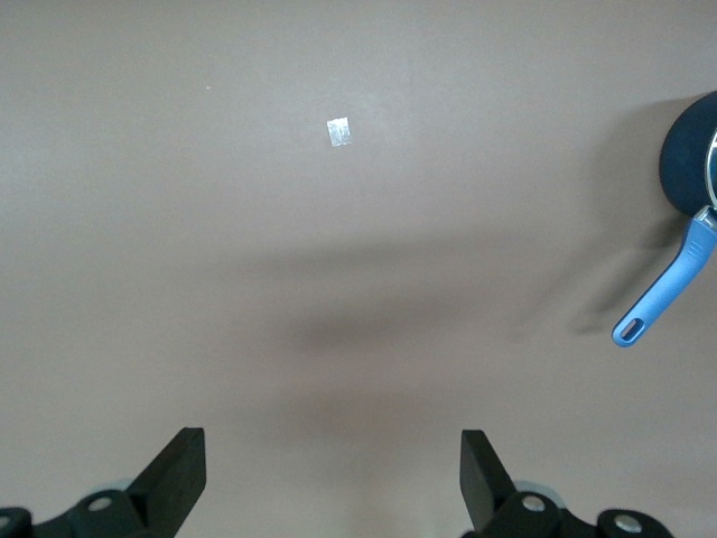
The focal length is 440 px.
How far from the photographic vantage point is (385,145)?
0.522 m

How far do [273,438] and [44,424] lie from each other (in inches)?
13.00

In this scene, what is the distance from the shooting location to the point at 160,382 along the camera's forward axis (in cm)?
59.9

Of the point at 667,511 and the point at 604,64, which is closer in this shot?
the point at 604,64

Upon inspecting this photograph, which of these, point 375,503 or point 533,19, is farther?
point 375,503

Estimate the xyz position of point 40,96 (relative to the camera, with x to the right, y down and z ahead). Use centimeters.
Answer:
(-38.1, -21.0, 51.1)

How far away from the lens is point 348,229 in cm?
54.6

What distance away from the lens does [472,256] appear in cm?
55.2

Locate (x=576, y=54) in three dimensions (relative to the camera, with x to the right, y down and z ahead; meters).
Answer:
(0.247, -0.253, 0.496)

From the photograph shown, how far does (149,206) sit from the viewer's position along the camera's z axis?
54.2 cm

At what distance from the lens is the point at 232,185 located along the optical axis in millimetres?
535

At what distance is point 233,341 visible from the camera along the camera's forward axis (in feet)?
1.912

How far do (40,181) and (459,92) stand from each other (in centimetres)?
52.4

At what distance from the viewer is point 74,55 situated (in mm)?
500

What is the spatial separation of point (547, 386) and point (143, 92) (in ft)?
2.089

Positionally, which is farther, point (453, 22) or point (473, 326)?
point (473, 326)

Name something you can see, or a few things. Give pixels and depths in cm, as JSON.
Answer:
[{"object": "small white scrap", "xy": [337, 130], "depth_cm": 51.8}]

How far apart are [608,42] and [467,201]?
236 mm
